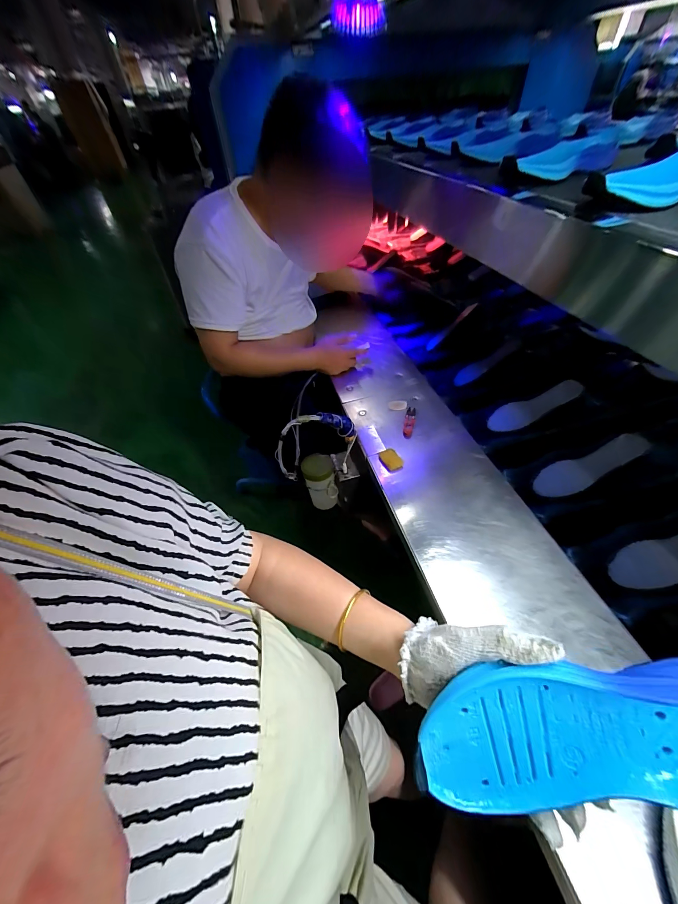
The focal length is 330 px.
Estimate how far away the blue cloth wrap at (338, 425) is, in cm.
71.2
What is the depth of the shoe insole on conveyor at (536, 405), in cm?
78.9
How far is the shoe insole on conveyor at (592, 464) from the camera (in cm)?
66.2
